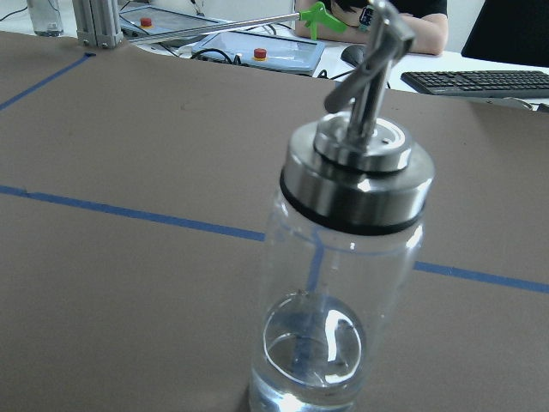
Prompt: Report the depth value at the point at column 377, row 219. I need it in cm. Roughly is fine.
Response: 12cm

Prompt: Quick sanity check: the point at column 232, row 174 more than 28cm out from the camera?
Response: yes

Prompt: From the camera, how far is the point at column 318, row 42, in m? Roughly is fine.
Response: 1.06m

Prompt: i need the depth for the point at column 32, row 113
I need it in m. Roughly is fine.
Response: 0.48m

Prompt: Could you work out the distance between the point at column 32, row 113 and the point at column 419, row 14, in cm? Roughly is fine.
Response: 114cm

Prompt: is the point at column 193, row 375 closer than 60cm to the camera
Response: yes

